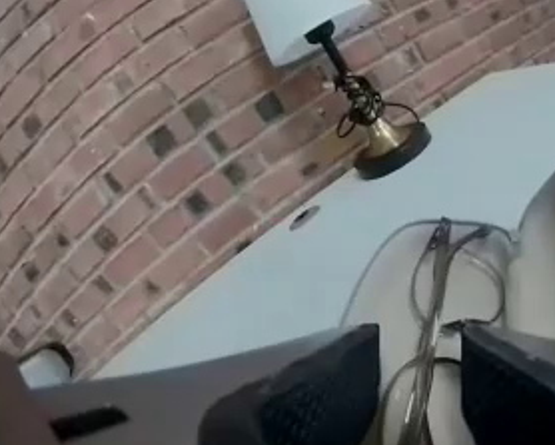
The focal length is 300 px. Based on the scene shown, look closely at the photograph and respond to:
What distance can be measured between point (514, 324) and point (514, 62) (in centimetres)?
67.5

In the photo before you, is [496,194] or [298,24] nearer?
[496,194]

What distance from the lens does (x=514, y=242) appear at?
130 millimetres

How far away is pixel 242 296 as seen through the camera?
0.420 m

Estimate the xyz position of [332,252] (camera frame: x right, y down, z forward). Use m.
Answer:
(0.058, 0.033, 0.334)

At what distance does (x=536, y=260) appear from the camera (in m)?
0.112

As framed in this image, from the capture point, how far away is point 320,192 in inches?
20.99

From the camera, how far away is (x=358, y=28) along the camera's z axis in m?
0.466

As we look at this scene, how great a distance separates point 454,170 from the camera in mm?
276

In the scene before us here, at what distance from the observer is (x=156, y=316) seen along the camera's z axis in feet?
2.024

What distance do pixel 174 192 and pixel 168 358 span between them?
0.839ft

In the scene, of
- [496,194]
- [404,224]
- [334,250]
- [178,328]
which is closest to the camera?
[496,194]

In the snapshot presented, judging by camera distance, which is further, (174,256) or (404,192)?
(174,256)

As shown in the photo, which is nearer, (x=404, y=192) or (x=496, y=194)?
(x=496, y=194)

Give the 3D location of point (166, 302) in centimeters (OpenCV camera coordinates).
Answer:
(-21.1, 14.7, 60.8)

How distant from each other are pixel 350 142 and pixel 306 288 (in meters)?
0.315

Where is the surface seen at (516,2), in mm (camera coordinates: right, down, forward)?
(487, -510, 421)

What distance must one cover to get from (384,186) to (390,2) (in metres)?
0.371

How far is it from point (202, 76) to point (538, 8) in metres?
0.764

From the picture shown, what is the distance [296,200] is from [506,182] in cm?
38.9

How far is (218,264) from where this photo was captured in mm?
589

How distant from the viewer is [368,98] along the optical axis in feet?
1.283

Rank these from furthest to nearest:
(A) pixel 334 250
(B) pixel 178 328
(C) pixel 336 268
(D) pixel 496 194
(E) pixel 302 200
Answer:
(E) pixel 302 200
(B) pixel 178 328
(A) pixel 334 250
(C) pixel 336 268
(D) pixel 496 194
